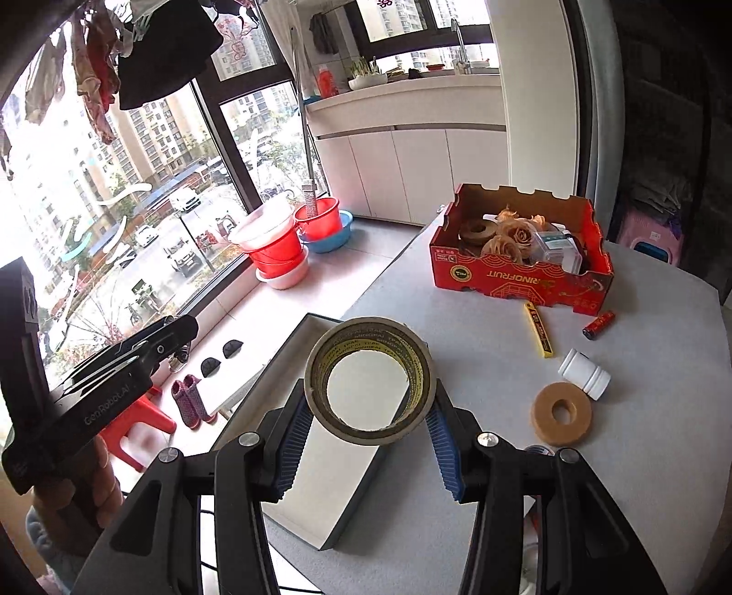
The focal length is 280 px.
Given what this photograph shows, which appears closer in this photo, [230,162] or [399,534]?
[399,534]

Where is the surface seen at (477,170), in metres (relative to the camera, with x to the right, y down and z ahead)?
(0.463, -0.612, 1.037)

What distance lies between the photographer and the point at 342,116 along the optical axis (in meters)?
1.208

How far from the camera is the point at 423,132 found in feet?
3.440

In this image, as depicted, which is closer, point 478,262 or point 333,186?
point 478,262

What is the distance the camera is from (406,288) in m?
0.484

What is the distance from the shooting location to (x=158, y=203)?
1.069 metres

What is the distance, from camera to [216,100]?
1005 mm

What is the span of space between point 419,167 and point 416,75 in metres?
0.730

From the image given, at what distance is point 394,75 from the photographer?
1.286 meters

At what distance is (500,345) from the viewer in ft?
1.185

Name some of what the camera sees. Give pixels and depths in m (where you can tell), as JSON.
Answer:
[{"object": "red lighter", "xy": [598, 324], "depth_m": 0.318}, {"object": "white bottle", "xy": [586, 374], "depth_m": 0.259}, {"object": "tan ring", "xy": [561, 414]}, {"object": "red cardboard box", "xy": [522, 270], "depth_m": 0.356}, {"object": "yellow bar", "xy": [539, 330], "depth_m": 0.348}]

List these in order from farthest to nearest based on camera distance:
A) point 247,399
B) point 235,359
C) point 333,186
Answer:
point 333,186 → point 235,359 → point 247,399

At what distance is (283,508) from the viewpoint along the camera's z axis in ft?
0.889

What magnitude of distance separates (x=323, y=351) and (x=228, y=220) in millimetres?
1635

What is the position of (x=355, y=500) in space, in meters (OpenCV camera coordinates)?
(-0.015, 0.202, 0.257)

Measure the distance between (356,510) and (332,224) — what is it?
149.2 cm

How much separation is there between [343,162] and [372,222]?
43.9cm
